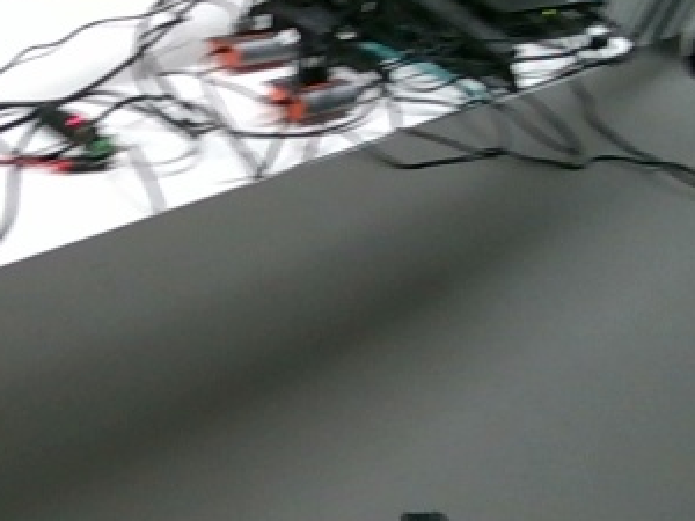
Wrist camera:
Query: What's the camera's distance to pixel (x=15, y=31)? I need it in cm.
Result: 94.6
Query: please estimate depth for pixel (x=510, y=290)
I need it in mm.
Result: 843
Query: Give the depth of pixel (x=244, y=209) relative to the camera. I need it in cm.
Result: 81.4
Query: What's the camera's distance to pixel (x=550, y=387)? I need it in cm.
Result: 75.6
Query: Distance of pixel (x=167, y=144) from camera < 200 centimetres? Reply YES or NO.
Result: YES
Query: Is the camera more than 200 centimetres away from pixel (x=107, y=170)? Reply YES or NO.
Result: NO
